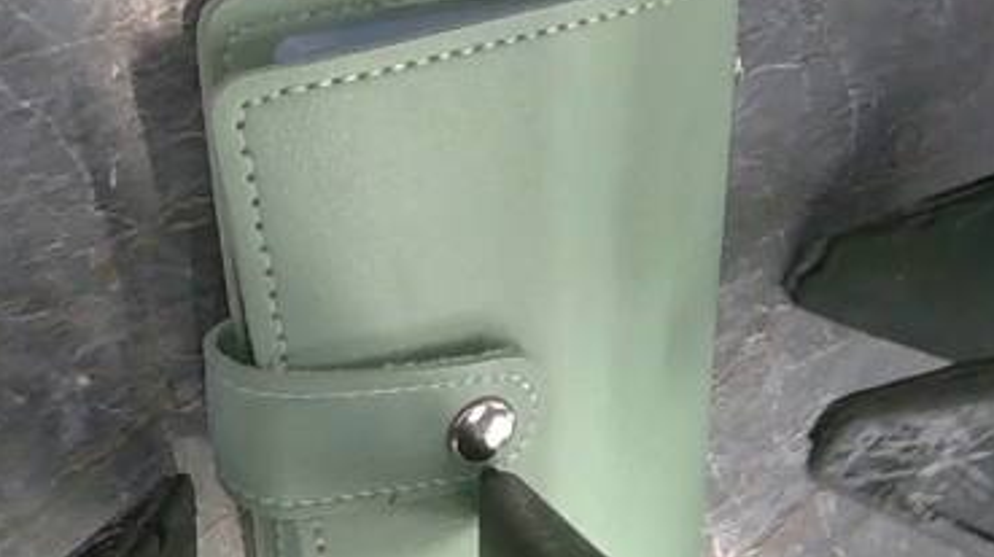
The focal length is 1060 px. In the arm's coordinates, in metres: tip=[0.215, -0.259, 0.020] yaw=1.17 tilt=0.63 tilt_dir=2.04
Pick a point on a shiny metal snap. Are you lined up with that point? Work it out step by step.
Shiny metal snap: pixel (483, 426)
Where the gripper would land if lowered vertically: (333, 508)
Error right in the picture ~ 0.017 m
Error up in the picture ~ 0.015 m
Picture right, in the arm's axes = (cos(yaw), sin(yaw)) = (cos(1.17), sin(1.17)) = (0.390, 0.921)
Picture up, in the arm's axes = (-sin(yaw), cos(yaw)) = (-0.921, 0.390)
Move = error right * picture right + error up * picture up = 0.017 * (0.390, 0.921) + 0.015 * (-0.921, 0.390) = (-0.007, 0.022) m
Goal = tip + move = (0.215, -0.259) + (-0.007, 0.022) = (0.208, -0.237) m
Length of the move = sqrt((-0.007)**2 + 0.022**2) = 0.023 m
Lined up (within 0.02 m)? 0.023 >= 0.02, so no
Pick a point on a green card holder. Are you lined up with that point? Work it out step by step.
Green card holder: pixel (472, 157)
Where the gripper would land if lowered vertically: (333, 508)
Error right in the picture ~ 0.015 m
Error up in the picture ~ 0.050 m
Picture right, in the arm's axes = (cos(yaw), sin(yaw)) = (cos(1.17), sin(1.17)) = (0.390, 0.921)
Picture up, in the arm's axes = (-sin(yaw), cos(yaw)) = (-0.921, 0.390)
Move = error right * picture right + error up * picture up = 0.015 * (0.390, 0.921) + 0.050 * (-0.921, 0.390) = (-0.040, 0.033) m
Goal = tip + move = (0.215, -0.259) + (-0.040, 0.033) = (0.175, -0.226) m
Length of the move = sqrt((-0.040)**2 + 0.033**2) = 0.052 m
Lined up (within 0.02 m)? 0.052 >= 0.02, so no
